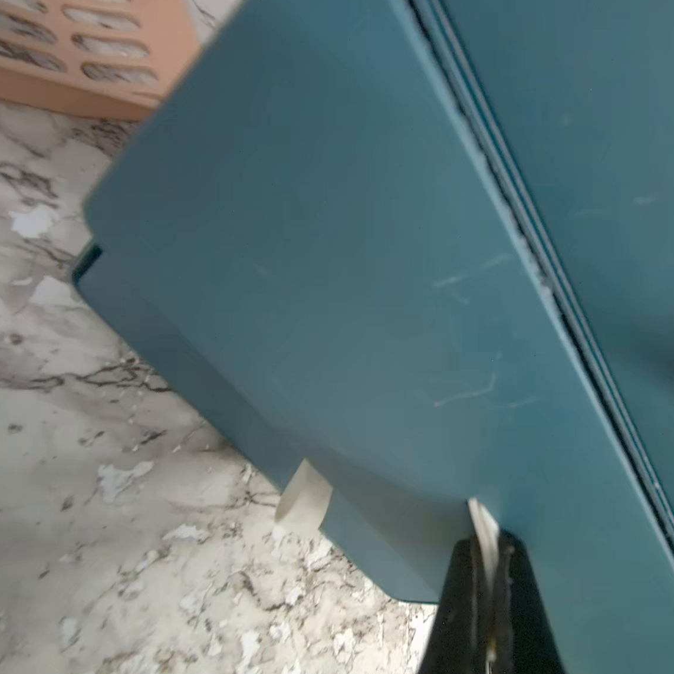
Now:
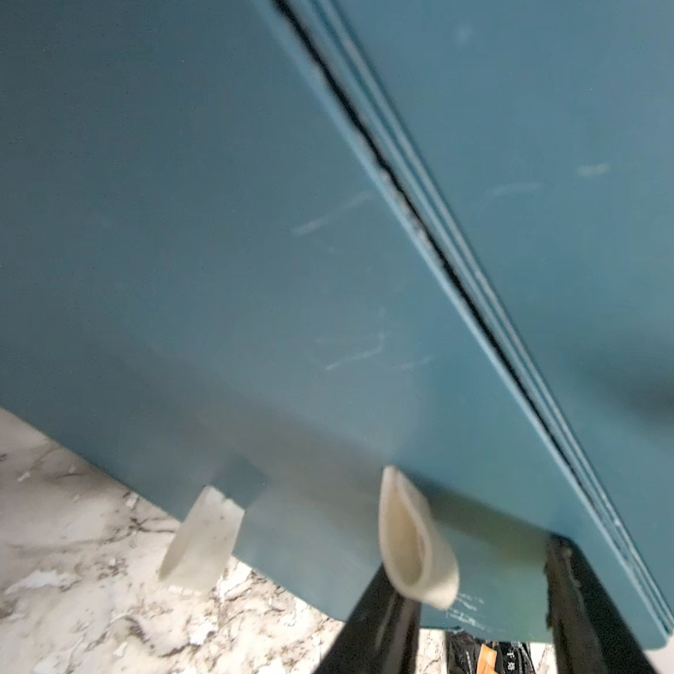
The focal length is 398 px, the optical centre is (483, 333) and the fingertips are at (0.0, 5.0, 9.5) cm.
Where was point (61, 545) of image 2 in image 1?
[199, 506]
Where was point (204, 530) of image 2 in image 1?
[308, 486]
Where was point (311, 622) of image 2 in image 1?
[376, 601]
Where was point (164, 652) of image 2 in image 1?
[266, 606]
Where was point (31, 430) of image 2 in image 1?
[186, 411]
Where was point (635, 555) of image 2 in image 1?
[672, 519]
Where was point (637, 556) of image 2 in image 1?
[673, 520]
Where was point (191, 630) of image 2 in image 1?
[286, 592]
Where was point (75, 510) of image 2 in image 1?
[208, 479]
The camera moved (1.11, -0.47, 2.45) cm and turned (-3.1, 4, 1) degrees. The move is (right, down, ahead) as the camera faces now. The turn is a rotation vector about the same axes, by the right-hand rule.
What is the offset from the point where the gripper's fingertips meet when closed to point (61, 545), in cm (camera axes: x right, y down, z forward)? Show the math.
Same point in image 1: (199, 506)
Lens distortion: small
Corrected for the turn = (199, 506) rotated by (3.1, -4, -1) degrees = (165, 495)
Parallax in x = 165 - 61 = 104 px
Pixels from centre = 165 - 483 = -318 px
Depth = (focal length * move right - pixels from centre * move ahead) / parallax = (398 * 1.11 - (-318) * 2.45) / 104 = (441.78 - (-779.1)) / 104 = 1220.88 / 104 = 11.7 cm
Right of the camera ≈ -12.5 cm
Down from the camera ≈ 5.9 cm
Offset = (right, down, depth) - fingertips = (-12.5, 5.9, 11.7) - (0.0, 5.0, 9.5) = (-12.5, 0.9, 2.2) cm
Would closing now pinch that exact spot? no
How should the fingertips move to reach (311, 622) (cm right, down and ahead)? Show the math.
Same point in image 1: (376, 601)
Lens distortion: small
Corrected for the turn = (376, 601) rotated by (3.1, -4, -1) degrees = (354, 578)
Parallax in y = 578 - 622 = -44 px
Pixels from centre = 578 - 333 = 245 px
Depth = (focal length * move down - pixels from centre * move ahead) / parallax = (398 * (-0.47) - 245 * 2.45) / (-44) = (-187.06 - 600.25) / (-44) = -787.31 / (-44) = 17.9 cm
Right of the camera ≈ -7.8 cm
Down from the camera ≈ 12.2 cm
Offset = (right, down, depth) - fingertips = (-7.8, 12.2, 17.9) - (0.0, 5.0, 9.5) = (-7.8, 7.2, 8.4) cm
Would closing now pinch that exact spot? no
